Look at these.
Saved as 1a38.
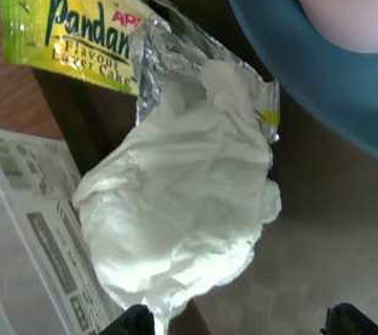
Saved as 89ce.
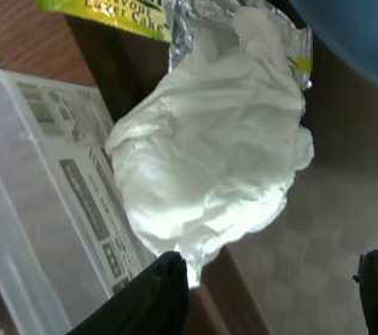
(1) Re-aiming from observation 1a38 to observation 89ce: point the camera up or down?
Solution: down
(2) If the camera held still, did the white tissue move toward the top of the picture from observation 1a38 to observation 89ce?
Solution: yes
